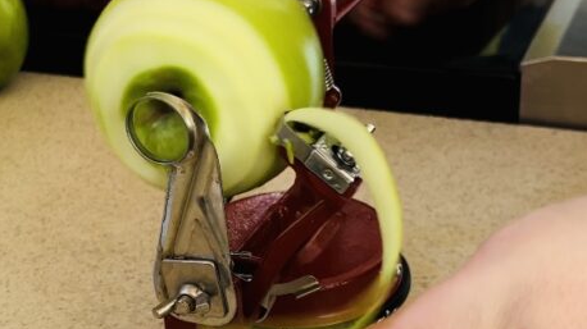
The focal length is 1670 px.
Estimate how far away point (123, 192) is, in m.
0.75
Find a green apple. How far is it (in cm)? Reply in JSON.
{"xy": [205, 64], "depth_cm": 55.3}
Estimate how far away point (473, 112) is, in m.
0.79
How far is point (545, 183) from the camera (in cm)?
72.6
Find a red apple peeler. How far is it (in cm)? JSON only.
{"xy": [276, 229], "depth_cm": 61.8}
